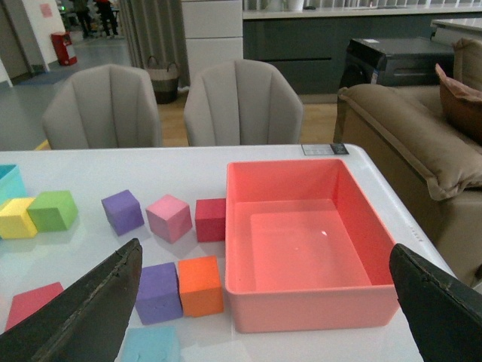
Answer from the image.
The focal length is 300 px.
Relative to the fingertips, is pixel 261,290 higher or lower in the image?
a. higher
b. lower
b
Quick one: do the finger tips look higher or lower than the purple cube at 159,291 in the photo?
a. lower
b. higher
b
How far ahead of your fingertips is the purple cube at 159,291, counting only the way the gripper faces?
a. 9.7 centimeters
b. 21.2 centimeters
b
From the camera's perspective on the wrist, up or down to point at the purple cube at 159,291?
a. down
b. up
a
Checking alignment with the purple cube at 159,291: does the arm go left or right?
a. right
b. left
b
